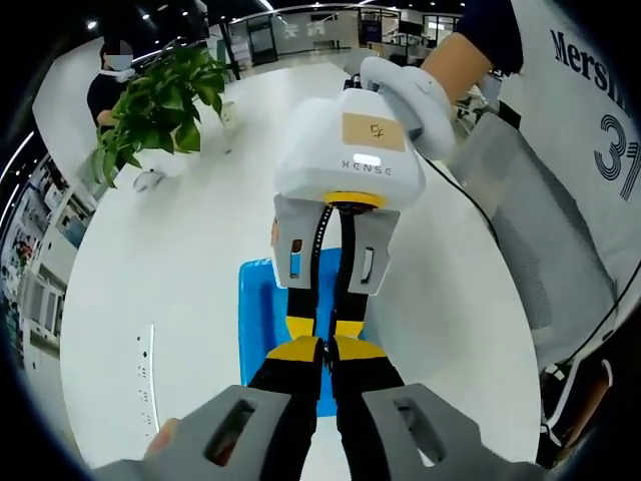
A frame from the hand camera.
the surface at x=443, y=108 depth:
3 inches
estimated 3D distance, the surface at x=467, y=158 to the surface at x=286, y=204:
15 inches
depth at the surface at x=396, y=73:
3 inches
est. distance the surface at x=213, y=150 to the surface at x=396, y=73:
22 inches
